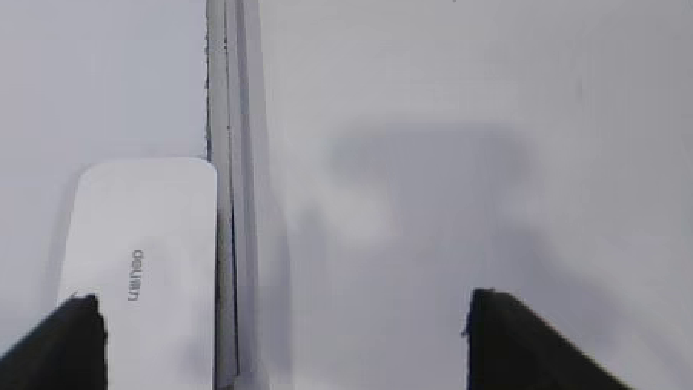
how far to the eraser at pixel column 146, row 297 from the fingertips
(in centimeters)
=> Roughly 18 centimeters
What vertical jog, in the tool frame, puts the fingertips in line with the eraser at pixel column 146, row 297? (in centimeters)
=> 9 centimeters down
